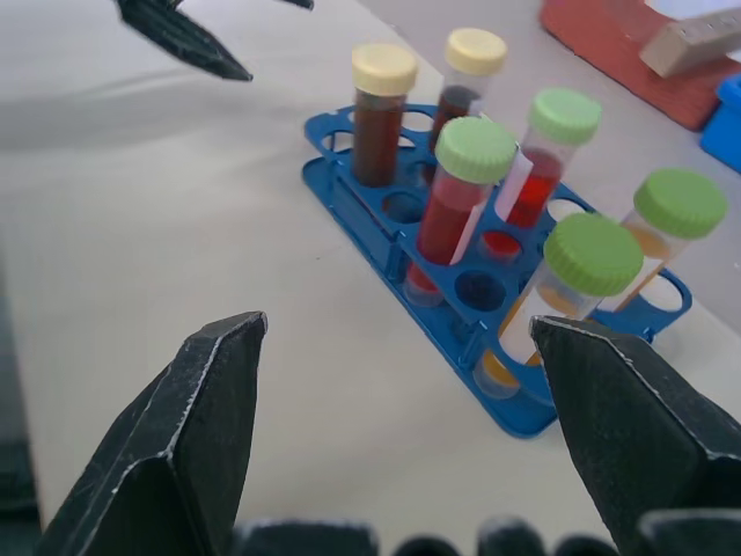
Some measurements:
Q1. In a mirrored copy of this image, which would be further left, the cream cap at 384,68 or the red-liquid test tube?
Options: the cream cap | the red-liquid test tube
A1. the red-liquid test tube

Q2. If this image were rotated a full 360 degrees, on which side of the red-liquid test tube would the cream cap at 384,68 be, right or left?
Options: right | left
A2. left

